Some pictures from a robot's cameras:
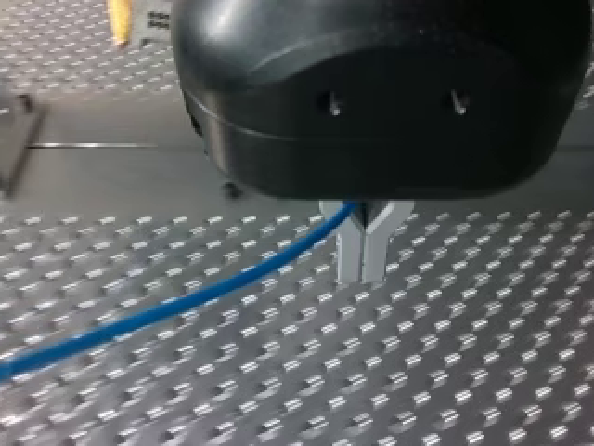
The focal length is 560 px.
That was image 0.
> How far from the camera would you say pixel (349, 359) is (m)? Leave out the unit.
0.271
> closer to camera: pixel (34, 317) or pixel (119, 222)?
pixel (34, 317)
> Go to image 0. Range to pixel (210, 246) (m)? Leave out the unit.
0.319
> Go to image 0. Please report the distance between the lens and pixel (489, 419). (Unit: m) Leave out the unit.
0.253
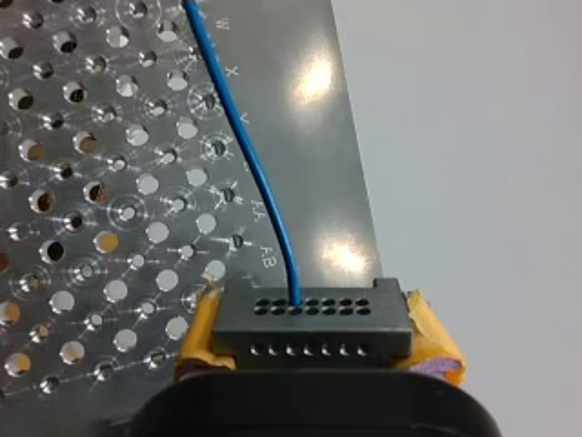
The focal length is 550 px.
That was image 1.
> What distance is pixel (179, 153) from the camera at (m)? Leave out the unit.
0.226
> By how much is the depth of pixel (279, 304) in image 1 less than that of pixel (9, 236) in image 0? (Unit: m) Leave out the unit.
0.195
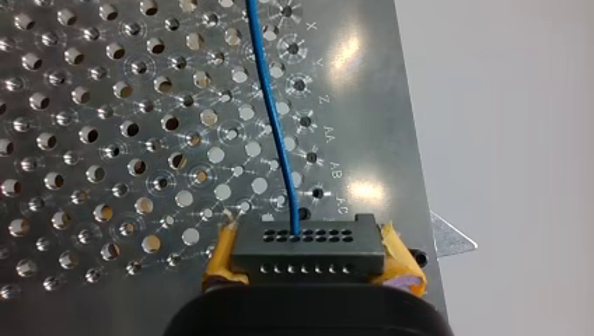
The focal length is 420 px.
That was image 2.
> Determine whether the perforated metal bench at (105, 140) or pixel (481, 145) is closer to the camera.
perforated metal bench at (105, 140)
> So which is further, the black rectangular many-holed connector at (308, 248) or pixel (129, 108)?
pixel (129, 108)
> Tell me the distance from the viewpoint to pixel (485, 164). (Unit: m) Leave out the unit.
0.263
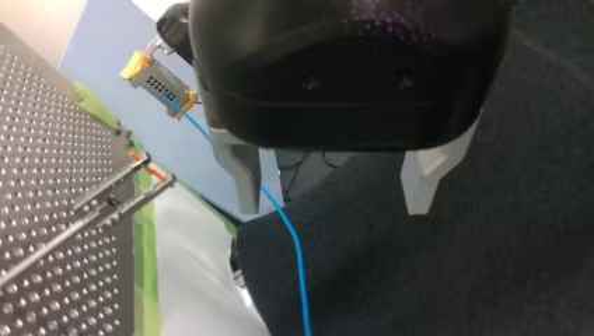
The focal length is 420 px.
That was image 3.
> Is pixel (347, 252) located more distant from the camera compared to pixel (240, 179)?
yes
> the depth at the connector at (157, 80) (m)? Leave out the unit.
0.399
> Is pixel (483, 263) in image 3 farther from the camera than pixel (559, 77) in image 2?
yes
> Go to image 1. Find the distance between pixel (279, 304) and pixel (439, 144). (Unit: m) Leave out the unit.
0.178
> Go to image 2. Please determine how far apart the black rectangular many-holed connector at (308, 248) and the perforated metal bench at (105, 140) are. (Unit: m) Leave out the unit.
0.146
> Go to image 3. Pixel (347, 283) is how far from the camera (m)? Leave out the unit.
0.811
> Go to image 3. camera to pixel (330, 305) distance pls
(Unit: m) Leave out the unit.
0.808
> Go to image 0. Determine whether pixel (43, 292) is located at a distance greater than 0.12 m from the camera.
yes
